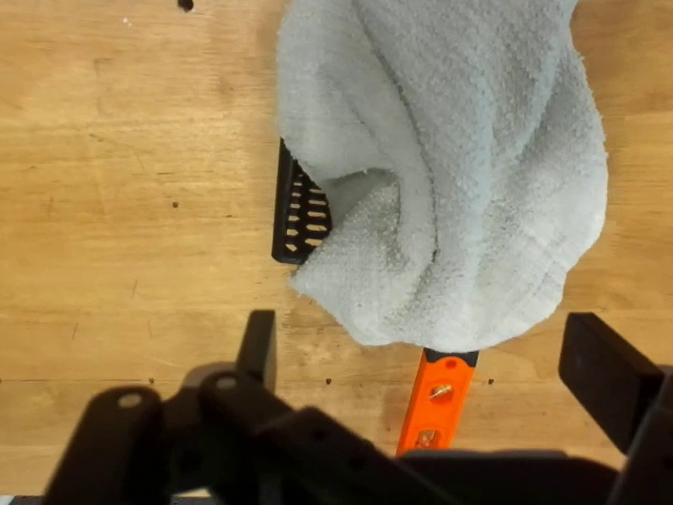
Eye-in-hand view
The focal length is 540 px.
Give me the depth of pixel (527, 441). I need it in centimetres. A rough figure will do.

approximately 50 cm

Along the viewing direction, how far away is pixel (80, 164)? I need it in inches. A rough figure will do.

approximately 15 in

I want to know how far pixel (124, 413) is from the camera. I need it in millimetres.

approximately 101 mm

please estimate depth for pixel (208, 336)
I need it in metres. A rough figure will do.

approximately 0.45 m

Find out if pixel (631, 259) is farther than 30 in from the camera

nope

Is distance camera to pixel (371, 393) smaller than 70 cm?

yep

